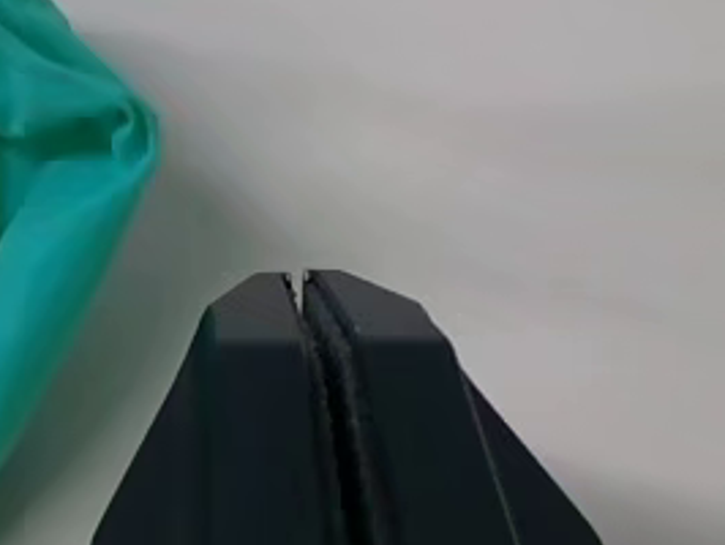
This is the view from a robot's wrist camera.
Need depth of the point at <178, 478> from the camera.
around 2.6 inches
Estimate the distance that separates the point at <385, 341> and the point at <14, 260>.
around 2.8 inches
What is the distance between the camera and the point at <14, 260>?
around 5.2 inches
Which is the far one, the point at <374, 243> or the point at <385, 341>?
the point at <374, 243>
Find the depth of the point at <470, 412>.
around 2.8 inches
